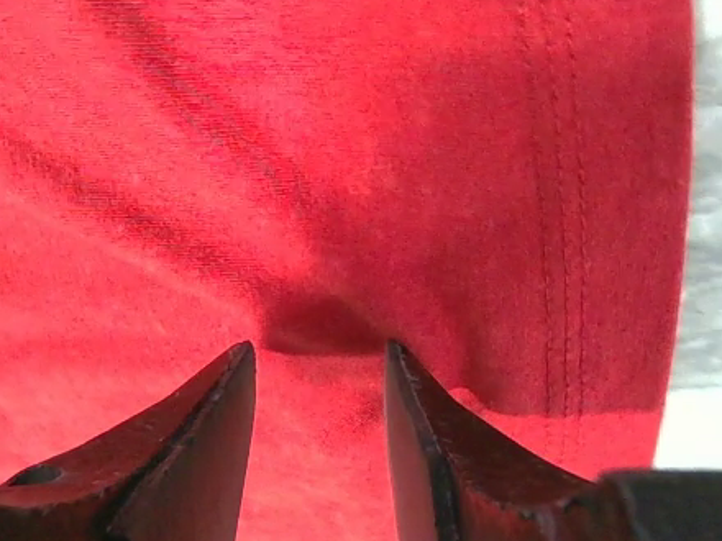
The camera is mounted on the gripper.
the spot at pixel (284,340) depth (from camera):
147 mm.
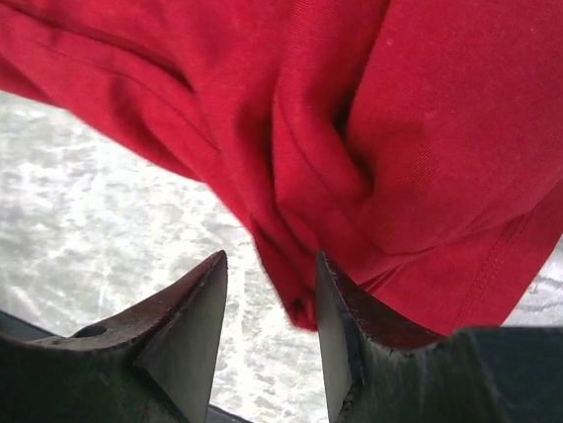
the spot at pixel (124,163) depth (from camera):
250 mm.
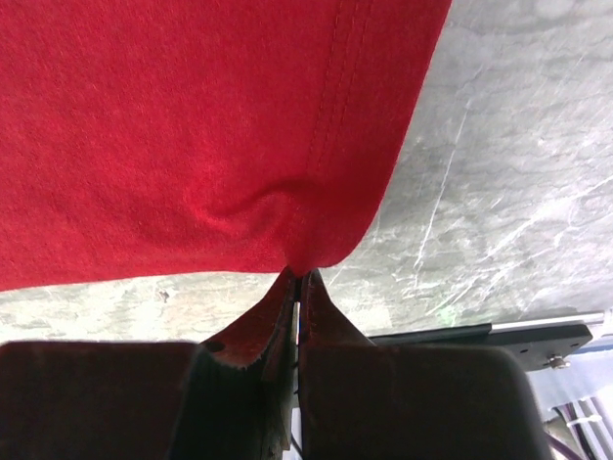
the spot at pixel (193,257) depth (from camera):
149 mm.
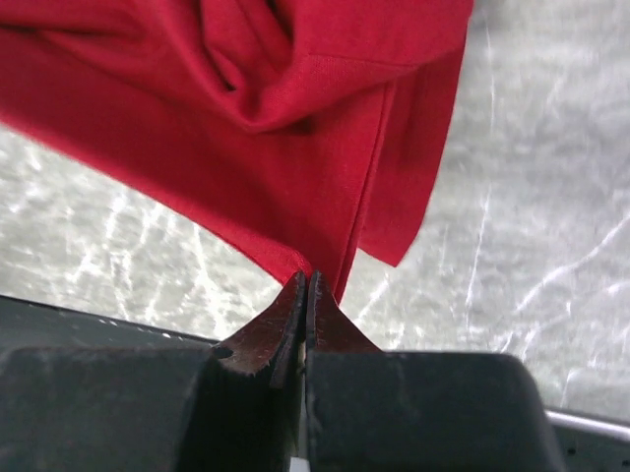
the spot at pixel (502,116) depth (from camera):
230 mm.
